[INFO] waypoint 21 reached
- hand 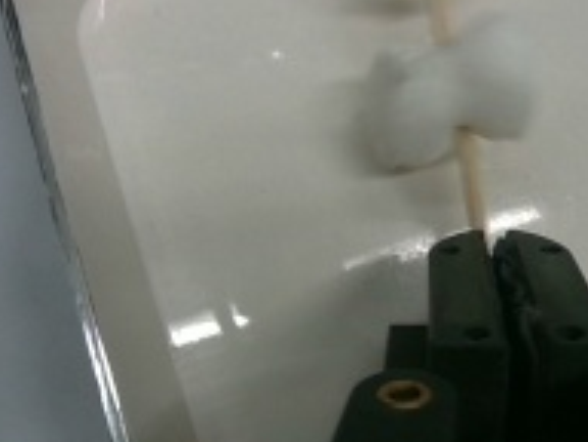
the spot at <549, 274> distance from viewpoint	3 inches
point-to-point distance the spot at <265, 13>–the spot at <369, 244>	2 inches
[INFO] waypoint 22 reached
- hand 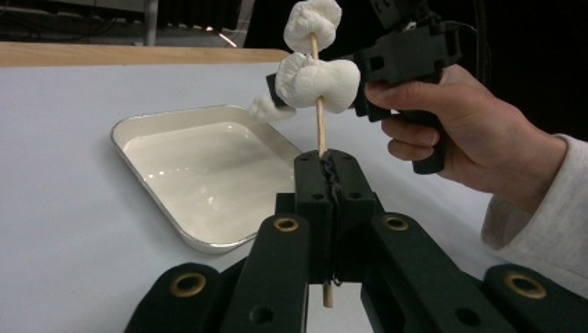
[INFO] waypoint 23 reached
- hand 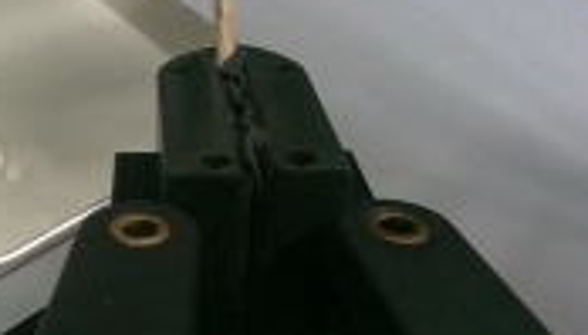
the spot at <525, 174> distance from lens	12 inches
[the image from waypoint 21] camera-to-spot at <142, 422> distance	4 inches
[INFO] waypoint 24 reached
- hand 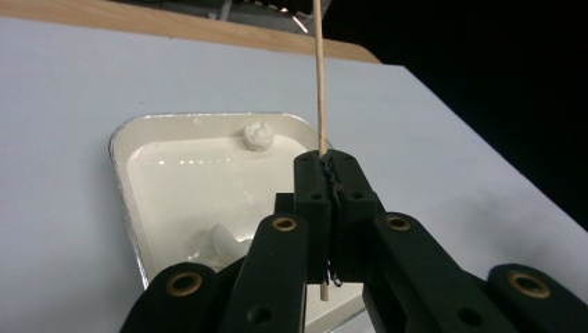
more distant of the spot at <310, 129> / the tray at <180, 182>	the spot at <310, 129>
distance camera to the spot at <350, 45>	21 inches
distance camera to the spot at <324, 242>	3 inches
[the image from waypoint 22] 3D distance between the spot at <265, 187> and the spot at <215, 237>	3 inches
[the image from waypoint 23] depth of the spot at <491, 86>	14 inches
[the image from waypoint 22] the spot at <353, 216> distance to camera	3 inches
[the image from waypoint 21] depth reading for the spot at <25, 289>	4 inches
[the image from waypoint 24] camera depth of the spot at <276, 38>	17 inches
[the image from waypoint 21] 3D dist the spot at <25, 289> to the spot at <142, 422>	1 inch
